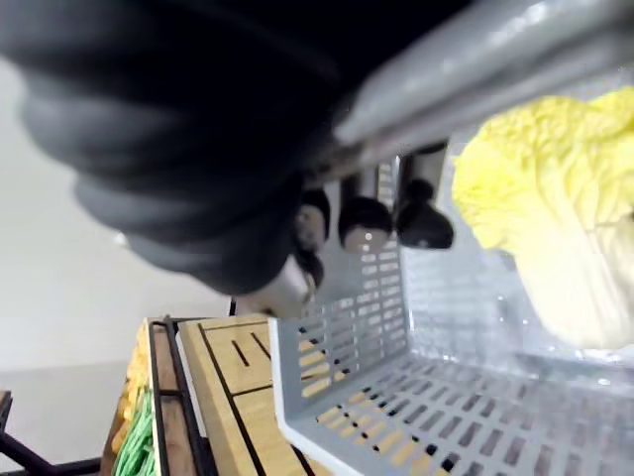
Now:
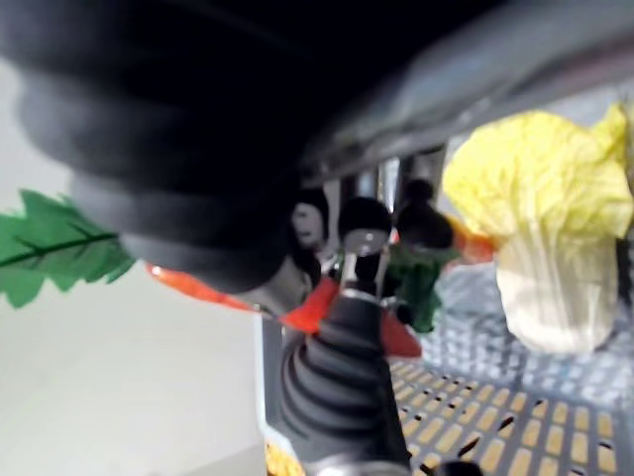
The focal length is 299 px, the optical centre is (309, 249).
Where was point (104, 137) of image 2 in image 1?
on the gripper
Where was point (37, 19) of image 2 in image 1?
on the gripper
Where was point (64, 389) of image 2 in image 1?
out of view
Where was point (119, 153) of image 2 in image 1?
on the gripper
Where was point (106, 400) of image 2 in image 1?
out of view
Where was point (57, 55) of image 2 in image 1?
on the gripper
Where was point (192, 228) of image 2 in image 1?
on the gripper
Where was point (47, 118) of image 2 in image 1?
on the gripper
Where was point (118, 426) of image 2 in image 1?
out of view
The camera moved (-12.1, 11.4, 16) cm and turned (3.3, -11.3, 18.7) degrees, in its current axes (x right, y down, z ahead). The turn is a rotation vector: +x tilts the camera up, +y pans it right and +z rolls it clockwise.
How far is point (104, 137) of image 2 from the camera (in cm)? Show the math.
In image 1: it moves with the camera, so can't triangulate
Depth by eye ≈ 4.5 cm
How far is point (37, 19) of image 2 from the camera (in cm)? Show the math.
In image 1: it moves with the camera, so can't triangulate
Depth by eye ≈ 3.5 cm
